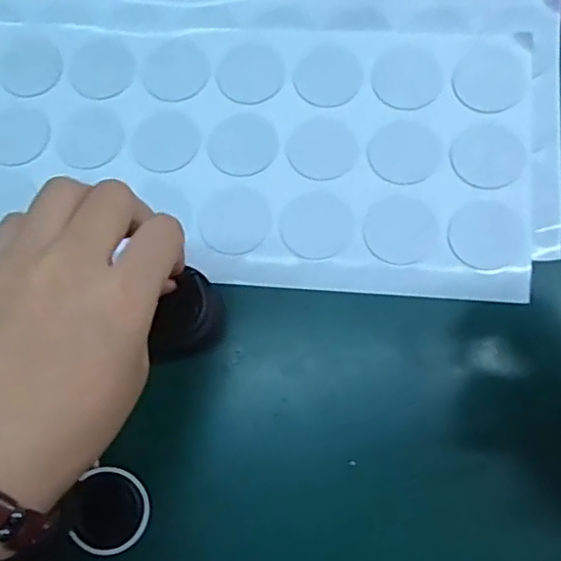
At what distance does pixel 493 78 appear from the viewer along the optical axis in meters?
0.32

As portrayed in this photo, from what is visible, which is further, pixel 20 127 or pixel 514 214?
pixel 20 127

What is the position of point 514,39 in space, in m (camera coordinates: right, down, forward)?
(0.120, -0.124, 0.316)

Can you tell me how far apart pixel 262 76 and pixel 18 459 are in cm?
22.7

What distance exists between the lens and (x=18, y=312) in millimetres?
205

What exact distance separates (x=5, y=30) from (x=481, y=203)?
27.6cm

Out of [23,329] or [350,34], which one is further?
[350,34]

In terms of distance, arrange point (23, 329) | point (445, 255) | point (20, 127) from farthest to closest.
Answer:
point (20, 127) > point (445, 255) > point (23, 329)

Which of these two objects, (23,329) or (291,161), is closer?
(23,329)

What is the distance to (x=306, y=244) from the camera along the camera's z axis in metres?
0.30

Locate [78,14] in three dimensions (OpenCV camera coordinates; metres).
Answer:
(-0.113, -0.148, 0.346)

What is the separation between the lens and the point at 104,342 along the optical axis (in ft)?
0.69

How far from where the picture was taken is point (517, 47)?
316 mm

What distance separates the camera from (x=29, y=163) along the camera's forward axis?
12.69 inches

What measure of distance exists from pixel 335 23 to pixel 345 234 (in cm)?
12.0

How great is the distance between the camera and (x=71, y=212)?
0.22 m

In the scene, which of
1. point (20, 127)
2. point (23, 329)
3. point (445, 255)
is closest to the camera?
point (23, 329)

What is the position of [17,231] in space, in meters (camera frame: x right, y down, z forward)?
(-0.097, -0.018, 0.224)

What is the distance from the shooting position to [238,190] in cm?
31.1

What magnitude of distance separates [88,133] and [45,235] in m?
0.12

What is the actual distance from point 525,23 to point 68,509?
1.085 feet

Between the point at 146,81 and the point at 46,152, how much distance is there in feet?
0.22

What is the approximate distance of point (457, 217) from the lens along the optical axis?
29.9 cm
